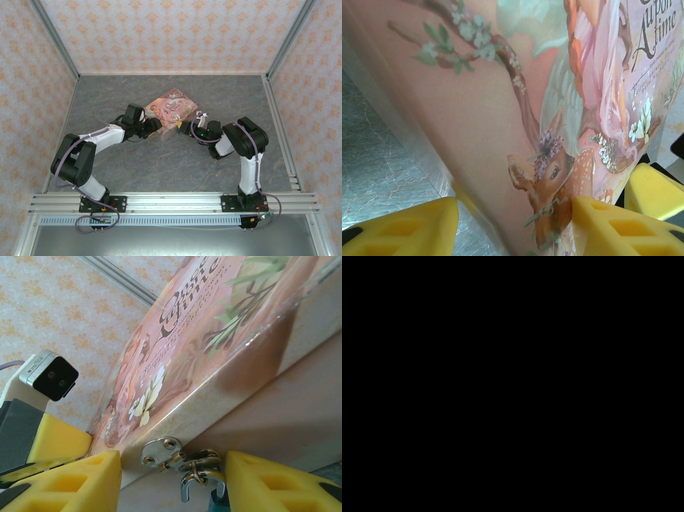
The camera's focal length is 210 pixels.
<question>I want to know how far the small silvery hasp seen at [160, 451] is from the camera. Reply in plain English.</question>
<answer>Around 8.3 cm.</answer>
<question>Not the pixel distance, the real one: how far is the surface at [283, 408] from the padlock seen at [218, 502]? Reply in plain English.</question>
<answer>They're about 6.0 cm apart.</answer>
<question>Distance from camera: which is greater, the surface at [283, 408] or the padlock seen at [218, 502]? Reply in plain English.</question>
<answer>The padlock seen at [218, 502], I'd say.</answer>
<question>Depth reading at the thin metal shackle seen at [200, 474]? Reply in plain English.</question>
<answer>Estimated at 8.7 cm.</answer>
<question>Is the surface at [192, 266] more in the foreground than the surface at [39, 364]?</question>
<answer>Yes</answer>
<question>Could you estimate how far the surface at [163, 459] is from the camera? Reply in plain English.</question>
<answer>8.6 cm or so.</answer>
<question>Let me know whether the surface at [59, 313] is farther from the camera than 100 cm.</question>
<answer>No</answer>
